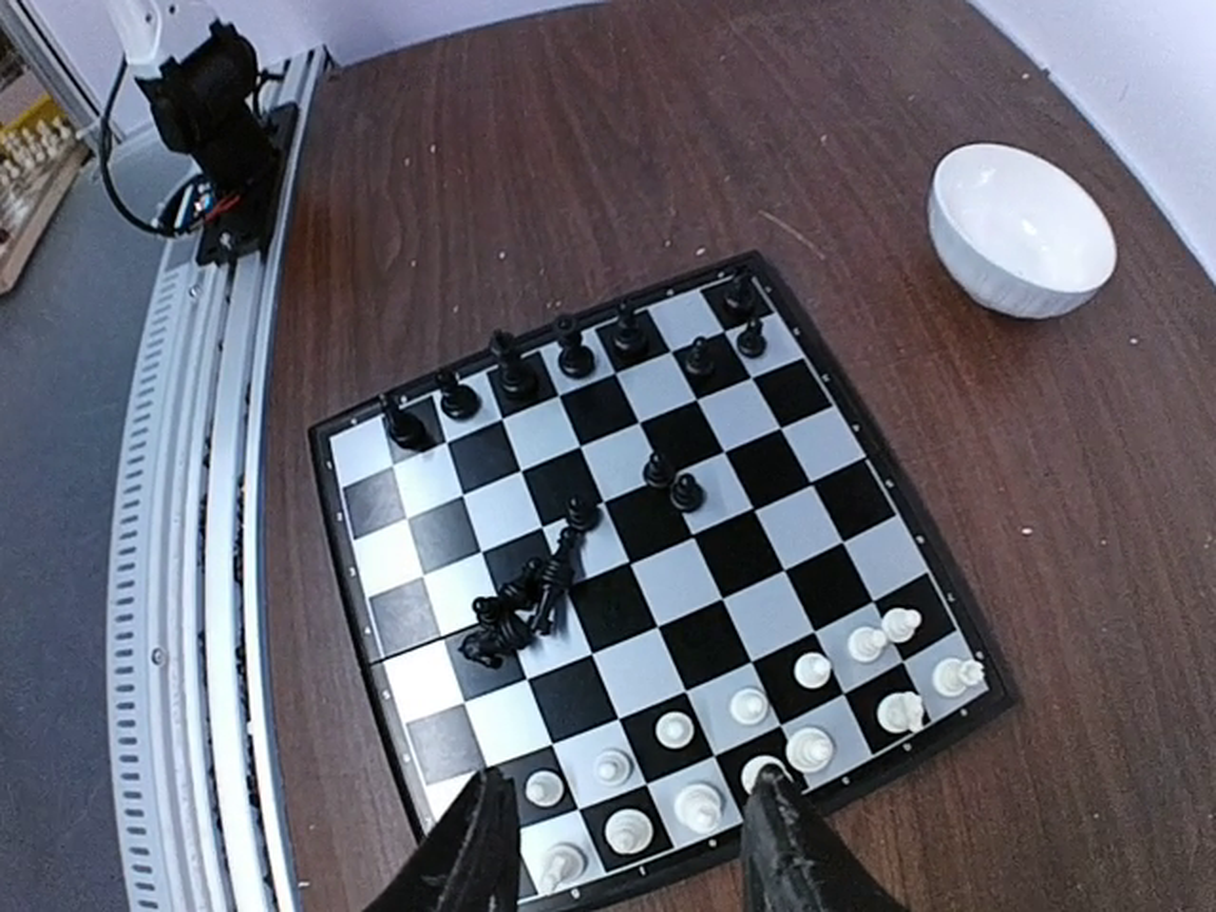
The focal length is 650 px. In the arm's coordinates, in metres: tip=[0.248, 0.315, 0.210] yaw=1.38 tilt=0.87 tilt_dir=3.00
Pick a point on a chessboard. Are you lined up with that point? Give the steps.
Chessboard: at (774, 612)
Going straight down, the gripper lands at: (651, 766)
Offset right in the picture ≈ 0.057 m
Offset up in the picture ≈ 0.066 m
Picture right, in the arm's axes = (cos(yaw), sin(yaw)) = (cos(1.38), sin(1.38)) = (0.190, 0.982)
Picture up, in the arm's axes = (-sin(yaw), cos(yaw)) = (-0.982, 0.190)
Move = offset right × picture right + offset up × picture up = 0.057 × (0.190, 0.982) + 0.066 × (-0.982, 0.190) = (-0.054, 0.069) m
Target = tip + move = (0.248, 0.315) + (-0.054, 0.069) = (0.194, 0.384) m
Distance to move = √((-0.054)² + 0.069²) = 0.088 m
Lined up (within 0.02 m)? 0.088 ≥ 0.02, so no
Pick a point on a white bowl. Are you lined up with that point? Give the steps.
White bowl: at (1023, 238)
Going straight down, the gripper lands at: (651, 766)
Offset right in the picture ≈ 0.251 m
Offset up in the picture ≈ 0.281 m
Picture right, in the arm's axes = (cos(yaw), sin(yaw)) = (cos(1.38), sin(1.38)) = (0.190, 0.982)
Picture up, in the arm's axes = (-sin(yaw), cos(yaw)) = (-0.982, 0.190)
Move = offset right × picture right + offset up × picture up = 0.251 × (0.190, 0.982) + 0.281 × (-0.982, 0.190) = (-0.228, 0.300) m
Target = tip + move = (0.248, 0.315) + (-0.228, 0.300) = (0.020, 0.615) m
Distance to move = √((-0.228)² + 0.300²) = 0.377 m
Lined up (within 0.02 m)? 0.377 ≥ 0.02, so no
